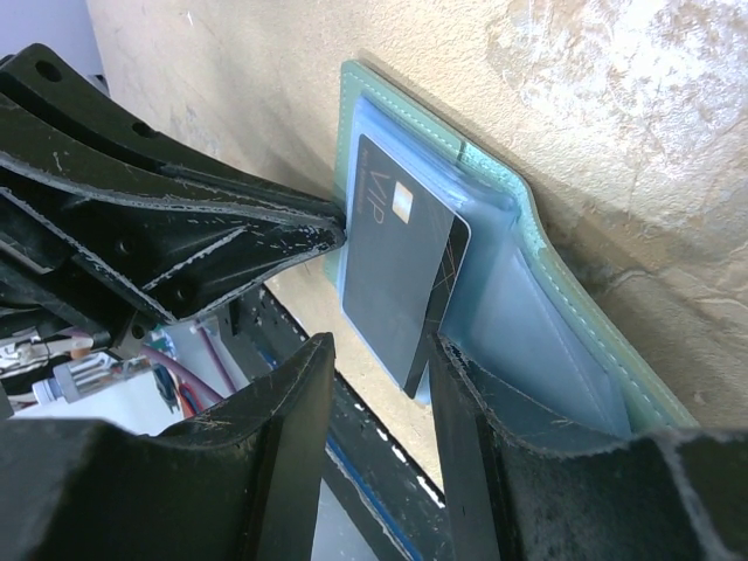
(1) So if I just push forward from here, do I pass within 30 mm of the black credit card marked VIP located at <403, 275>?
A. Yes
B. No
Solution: A
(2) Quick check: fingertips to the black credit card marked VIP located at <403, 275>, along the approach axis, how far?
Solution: 17 mm
